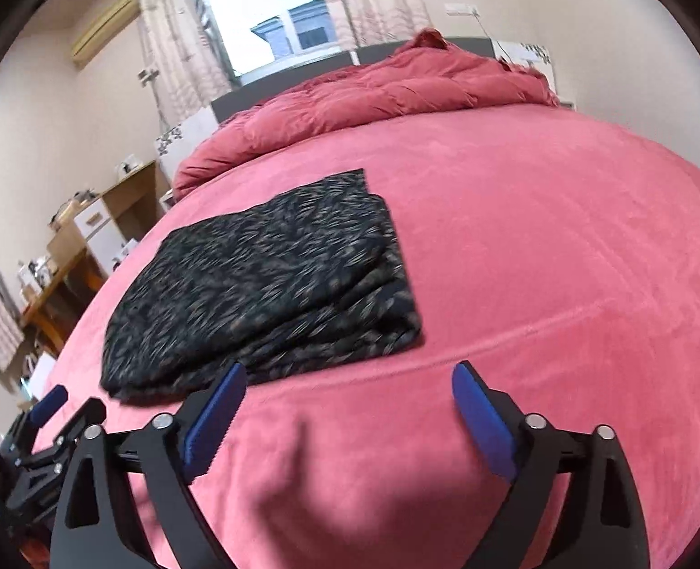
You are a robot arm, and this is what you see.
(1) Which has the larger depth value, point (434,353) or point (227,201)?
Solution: Point (227,201).
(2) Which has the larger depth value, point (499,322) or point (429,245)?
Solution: Point (429,245).
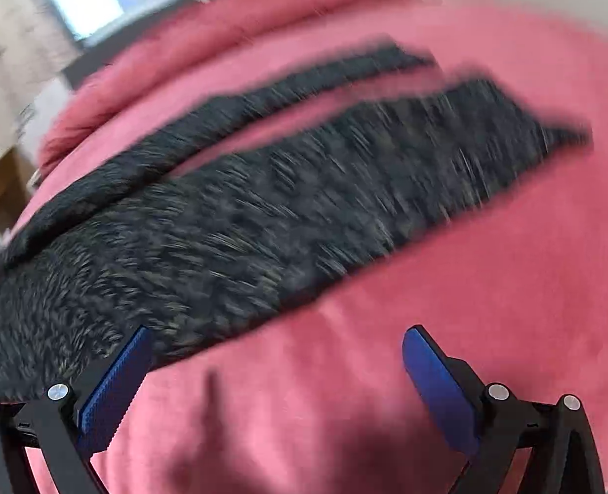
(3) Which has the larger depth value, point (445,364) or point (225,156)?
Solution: Point (225,156).
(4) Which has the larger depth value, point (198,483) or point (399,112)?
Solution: Point (399,112).
